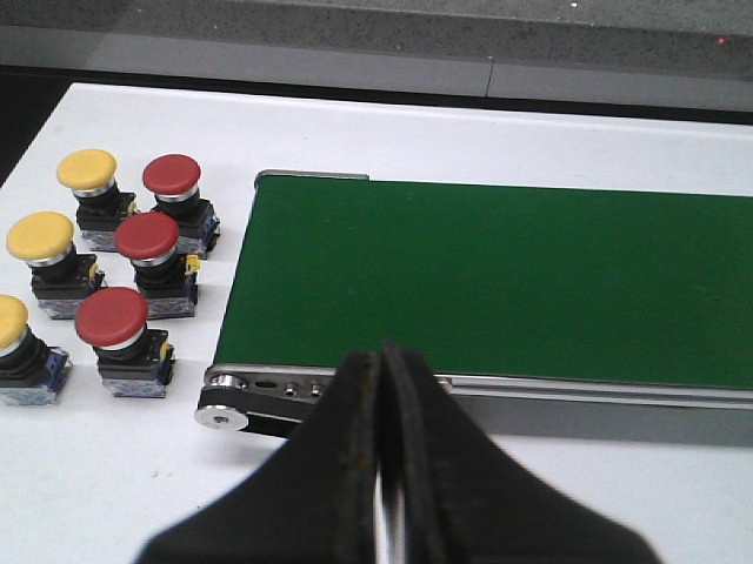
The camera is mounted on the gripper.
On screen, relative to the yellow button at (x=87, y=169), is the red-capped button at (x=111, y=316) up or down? down
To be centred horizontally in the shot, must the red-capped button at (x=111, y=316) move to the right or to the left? right
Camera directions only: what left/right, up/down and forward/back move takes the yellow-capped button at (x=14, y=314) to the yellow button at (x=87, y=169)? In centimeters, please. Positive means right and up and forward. 0.3, 9.0, 7.4
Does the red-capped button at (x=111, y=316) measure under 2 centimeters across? no
